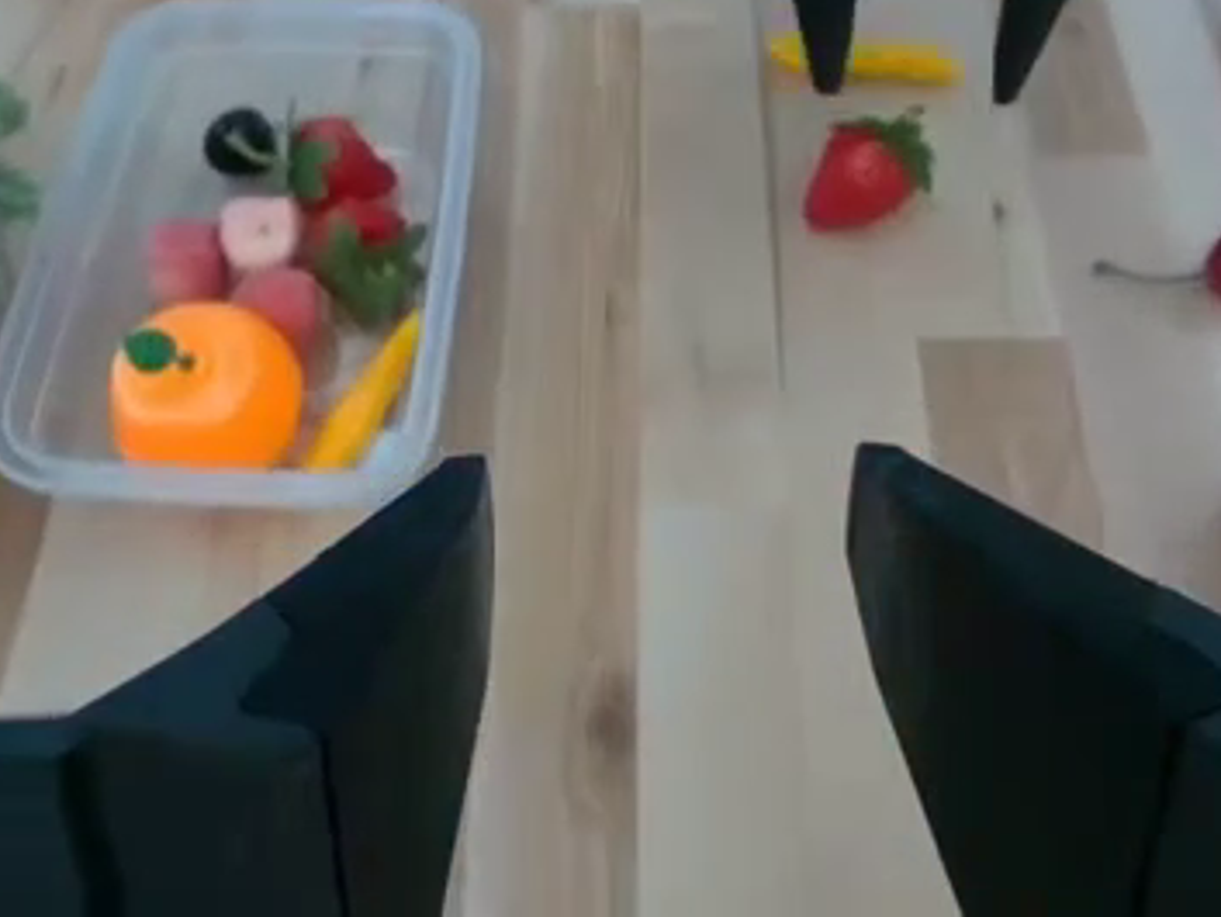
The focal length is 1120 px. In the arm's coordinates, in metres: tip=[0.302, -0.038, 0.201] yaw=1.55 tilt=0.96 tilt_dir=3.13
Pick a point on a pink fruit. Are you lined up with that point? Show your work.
Pink fruit: pixel (278, 292)
Where the gripper would land if lowered straight down: (610, 861)
Offset right in the picture ~ -0.098 m
Offset up in the picture ~ 0.152 m
Picture right, in the arm's axes = (cos(yaw), sin(yaw)) = (cos(1.55), sin(1.55)) = (0.021, 1.000)
Picture up, in the arm's axes = (-sin(yaw), cos(yaw)) = (-1.000, 0.021)
Move = offset right * picture right + offset up * picture up = -0.098 * (0.021, 1.000) + 0.152 * (-1.000, 0.021) = (-0.154, -0.095) m
Target = tip + move = (0.302, -0.038) + (-0.154, -0.095) = (0.148, -0.133) m
Length of the move = sqrt((-0.154)**2 + (-0.095)**2) = 0.181 m
Lined up (within 0.02 m)? 0.181 >= 0.02, so no
